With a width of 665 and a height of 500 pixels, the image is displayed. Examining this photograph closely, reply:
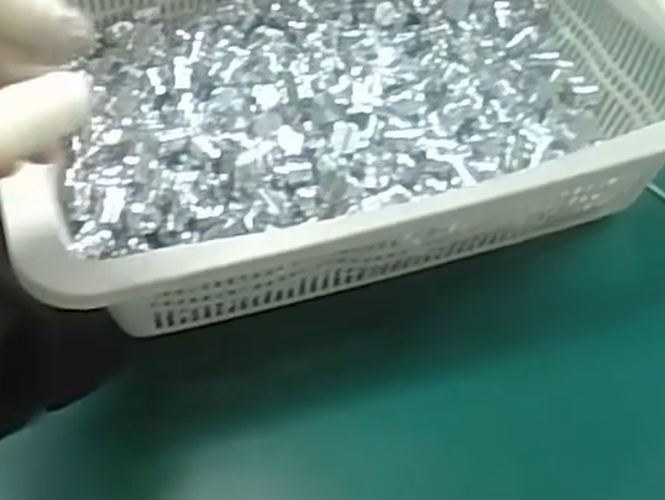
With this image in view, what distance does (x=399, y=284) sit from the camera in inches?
21.34

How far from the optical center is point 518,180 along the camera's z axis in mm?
386

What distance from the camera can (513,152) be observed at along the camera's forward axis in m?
0.440

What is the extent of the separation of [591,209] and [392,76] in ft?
0.380

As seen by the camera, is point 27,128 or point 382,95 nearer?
point 27,128

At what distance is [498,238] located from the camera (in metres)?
0.452

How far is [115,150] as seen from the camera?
0.427m

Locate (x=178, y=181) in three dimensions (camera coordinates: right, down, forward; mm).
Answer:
(-67, -30, 397)

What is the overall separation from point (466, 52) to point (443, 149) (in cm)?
9.6

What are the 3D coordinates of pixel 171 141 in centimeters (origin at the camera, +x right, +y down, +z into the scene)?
(-7.2, -4.8, 40.7)

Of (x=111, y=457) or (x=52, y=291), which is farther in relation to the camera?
(x=111, y=457)

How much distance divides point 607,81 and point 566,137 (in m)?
0.051

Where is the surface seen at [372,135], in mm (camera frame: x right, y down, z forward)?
(18, -52, 417)

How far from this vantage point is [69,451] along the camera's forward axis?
54.2 cm

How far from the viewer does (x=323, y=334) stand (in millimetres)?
556

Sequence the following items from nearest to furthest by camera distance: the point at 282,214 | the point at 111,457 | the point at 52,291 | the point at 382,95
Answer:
the point at 52,291
the point at 282,214
the point at 382,95
the point at 111,457

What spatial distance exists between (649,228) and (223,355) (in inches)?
9.90

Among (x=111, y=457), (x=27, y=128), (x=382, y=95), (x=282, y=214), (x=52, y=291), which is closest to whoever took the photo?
(x=27, y=128)

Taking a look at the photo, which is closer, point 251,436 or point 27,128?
point 27,128

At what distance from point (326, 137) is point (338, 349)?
17.5 centimetres

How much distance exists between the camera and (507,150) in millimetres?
440

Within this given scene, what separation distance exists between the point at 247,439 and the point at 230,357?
0.049 meters

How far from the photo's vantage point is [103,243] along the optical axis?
0.385 metres
